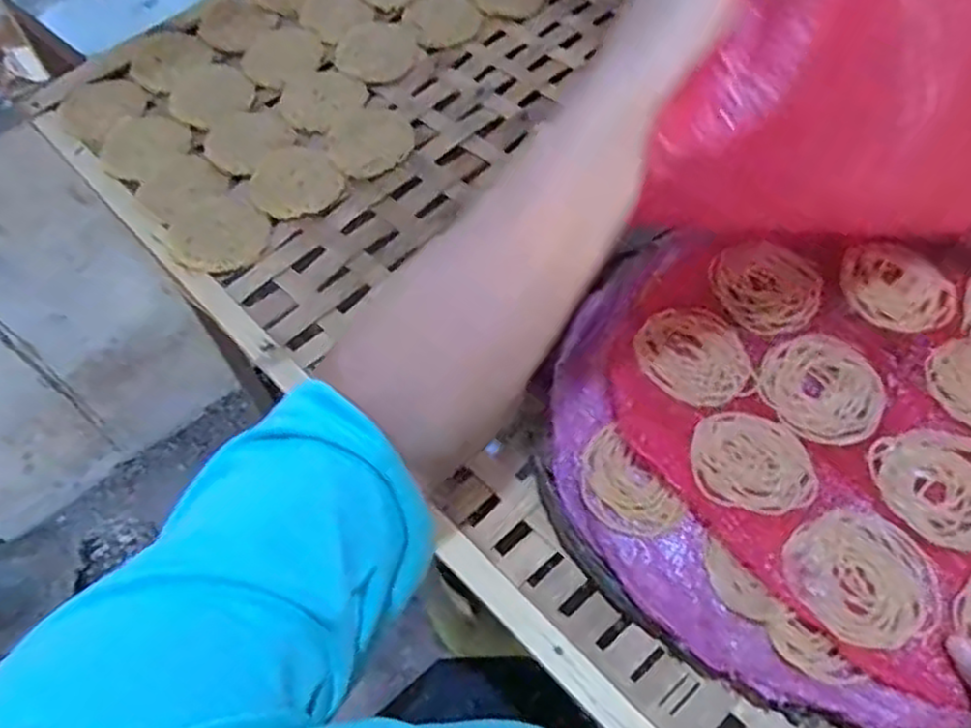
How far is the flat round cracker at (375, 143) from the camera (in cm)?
66.3
